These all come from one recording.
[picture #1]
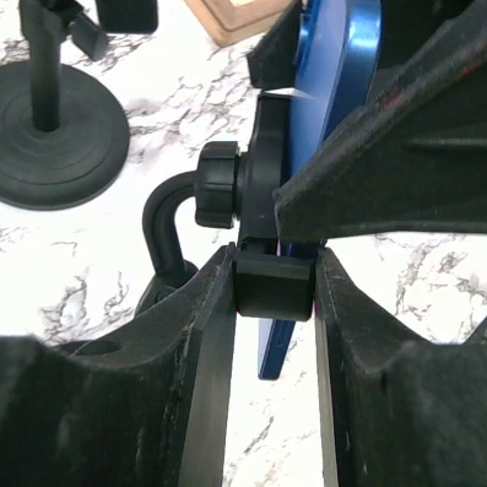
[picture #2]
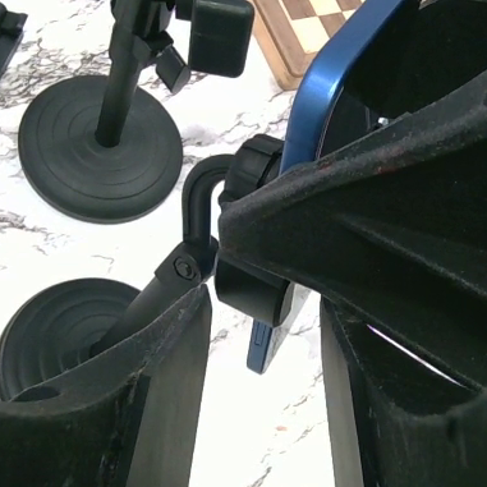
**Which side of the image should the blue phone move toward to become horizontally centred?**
left

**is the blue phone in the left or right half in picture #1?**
right

